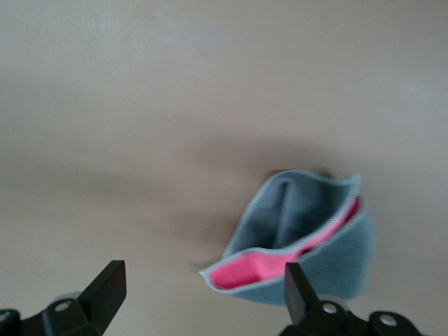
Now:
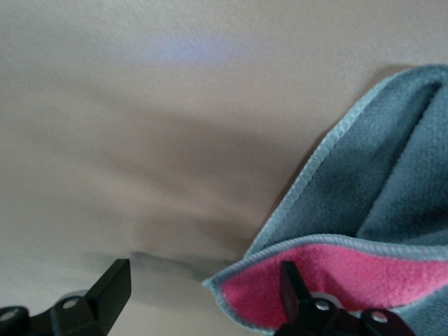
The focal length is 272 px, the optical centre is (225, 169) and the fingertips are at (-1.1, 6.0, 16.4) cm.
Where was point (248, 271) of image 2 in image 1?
[223, 266]
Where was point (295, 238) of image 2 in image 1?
[242, 249]
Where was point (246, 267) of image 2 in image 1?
[222, 264]
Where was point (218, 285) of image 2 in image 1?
[207, 273]
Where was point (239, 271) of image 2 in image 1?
[219, 266]
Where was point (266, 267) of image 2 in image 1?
[231, 263]
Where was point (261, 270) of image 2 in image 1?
[228, 265]
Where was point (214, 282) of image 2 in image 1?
[206, 274]
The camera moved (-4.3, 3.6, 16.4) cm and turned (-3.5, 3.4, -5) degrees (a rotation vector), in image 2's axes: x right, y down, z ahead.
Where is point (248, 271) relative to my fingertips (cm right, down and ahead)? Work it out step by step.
Same point in image 1: (223, 266)
Lens distortion: small
Without the rotation = (223, 266) rotated by (3.5, -3.4, 5) degrees = (199, 247)
Shift in x = 199 − 248 = -49 px
Pixels from centre = 199 − 225 = -26 px
Depth = (focal length × move right − pixels from centre × move ahead) ÷ shift = (272 × (-4.3) − (-26) × 16.4) ÷ (-49) = (-1169.6 − (-426.4)) ÷ (-49) = -743.2 ÷ (-49) = 15.2 cm
Right of the camera = (x − centre x) × depth ÷ focal length = (248 − 225) × 15.2 ÷ 272 = 1.3 cm
Down from the camera = (y − centre y) × depth ÷ focal length = (271 − 169) × 15.2 ÷ 272 = 5.7 cm
Offset = (right, down, depth) − fingertips = (1.3, 5.7, 15.2) − (-1.1, 6.0, 16.4) = (2.4, -0.3, -1.2) cm
Is that point where the fingertips would close? maybe
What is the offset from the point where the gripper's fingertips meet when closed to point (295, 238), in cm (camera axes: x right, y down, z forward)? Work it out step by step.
Same point in image 1: (242, 249)
Lens distortion: small
Without the rotation = (242, 249) rotated by (3.5, -3.4, 5) degrees = (220, 232)
Shift in x = 220 − 295 = -75 px
Pixels from centre = 220 − 225 = -5 px
Depth = (focal length × move right − pixels from centre × move ahead) ÷ shift = (272 × (-4.3) − (-5) × 16.4) ÷ (-75) = (-1169.6 − (-82)) ÷ (-75) = -1087.6 ÷ (-75) = 14.5 cm
Right of the camera = (x − centre x) × depth ÷ focal length = (295 − 225) × 14.5 ÷ 272 = 3.7 cm
Down from the camera = (y − centre y) × depth ÷ focal length = (238 − 169) × 14.5 ÷ 272 = 3.7 cm
Offset = (right, down, depth) − fingertips = (3.7, 3.7, 14.5) − (-1.1, 6.0, 16.4) = (4.8, -2.3, -1.9) cm
Is that point where the fingertips would close? no
